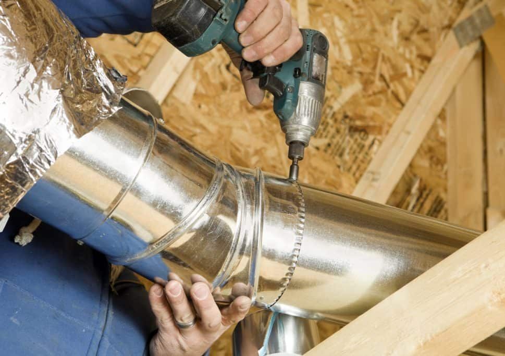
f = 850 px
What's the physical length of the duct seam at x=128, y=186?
0.155m
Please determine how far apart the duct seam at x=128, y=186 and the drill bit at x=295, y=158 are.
0.260m
